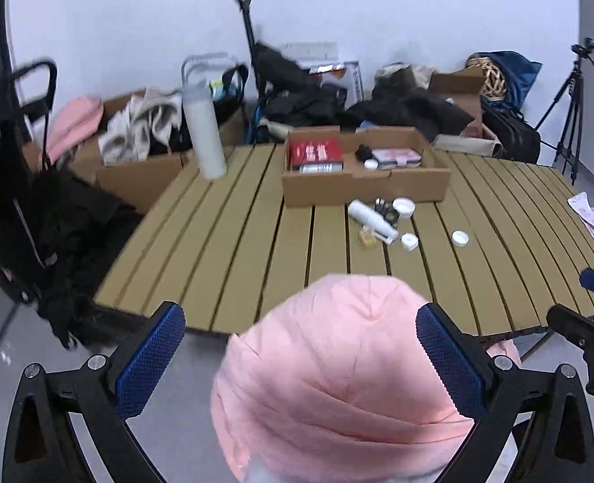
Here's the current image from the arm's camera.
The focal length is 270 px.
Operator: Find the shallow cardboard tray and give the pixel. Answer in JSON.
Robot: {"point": [363, 183]}
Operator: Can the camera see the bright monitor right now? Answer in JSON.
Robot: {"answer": false}
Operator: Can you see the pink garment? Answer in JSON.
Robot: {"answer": true}
